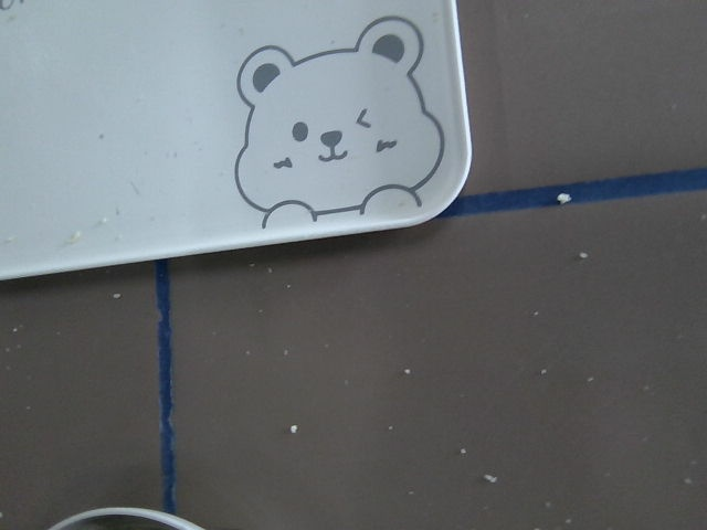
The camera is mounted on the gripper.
What's the camera's distance to pixel x=115, y=337, in millimetres?
Answer:
310 mm
How far is pixel x=458, y=95 from me, looking through this camera, in millimetres?
Answer:
257 mm
Depth reading at pixel x=686, y=260, in millimetres?
Answer:
230 mm
Which object has the greater depth, pixel x=668, y=228 or pixel x=120, y=414?
Answer:
pixel x=120, y=414
What's the length of the vector from pixel x=668, y=228 to pixel x=115, y=337, in millimetres?
Answer:
305 mm
